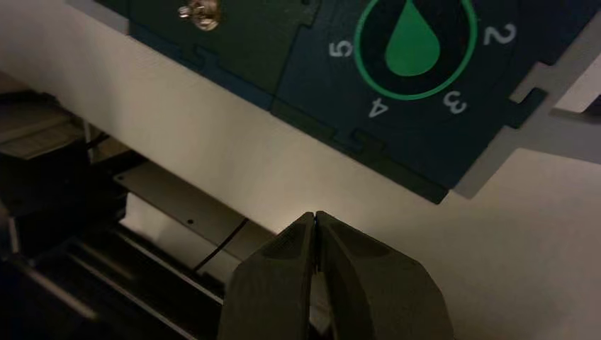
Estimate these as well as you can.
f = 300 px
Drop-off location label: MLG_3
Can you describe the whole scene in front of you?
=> A dark blue-green panel with puzzle-like edges lies on a pale surface, marked with a green ring, a drop symbol and some numbers. A small brass-coloured piece is near the top, and dark equipment with long rails fills the lower left. The gripper shows at the bottom of the view.
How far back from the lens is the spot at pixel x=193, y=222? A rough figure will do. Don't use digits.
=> Five hundred three millimetres
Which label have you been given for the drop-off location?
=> MLG_3
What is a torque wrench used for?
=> It tightens a bolt or nut to a set amount of turning force.
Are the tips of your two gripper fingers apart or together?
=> The fingertips are together.
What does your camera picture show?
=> It shows a dimly lit pale surface with a dark, numbered panel on it, some black equipment to the left and a gripper at the bottom.
